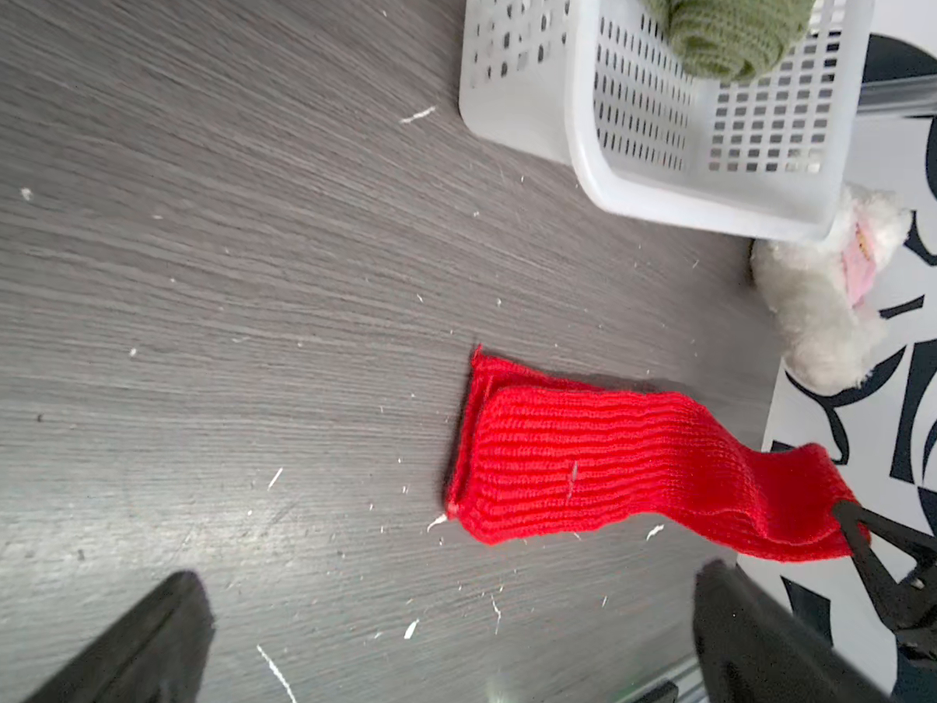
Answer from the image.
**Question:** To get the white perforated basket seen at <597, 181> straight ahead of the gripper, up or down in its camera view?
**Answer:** up

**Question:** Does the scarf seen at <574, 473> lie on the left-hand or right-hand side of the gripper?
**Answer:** right

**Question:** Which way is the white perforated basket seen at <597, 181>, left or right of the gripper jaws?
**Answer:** right

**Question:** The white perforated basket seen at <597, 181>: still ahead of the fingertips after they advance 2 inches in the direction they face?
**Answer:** yes

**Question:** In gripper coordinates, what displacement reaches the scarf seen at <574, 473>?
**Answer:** right 3.8 inches, down 6.9 inches, forward 8.6 inches

